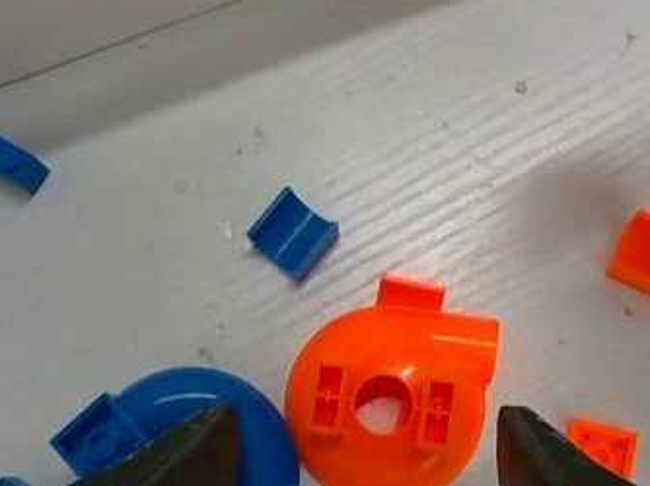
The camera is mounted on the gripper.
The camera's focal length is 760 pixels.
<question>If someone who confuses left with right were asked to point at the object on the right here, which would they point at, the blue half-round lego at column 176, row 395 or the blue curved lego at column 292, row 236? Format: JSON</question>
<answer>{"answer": "the blue half-round lego"}</answer>
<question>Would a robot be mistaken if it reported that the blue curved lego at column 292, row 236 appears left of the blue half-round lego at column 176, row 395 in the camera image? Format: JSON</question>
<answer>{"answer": "yes"}</answer>
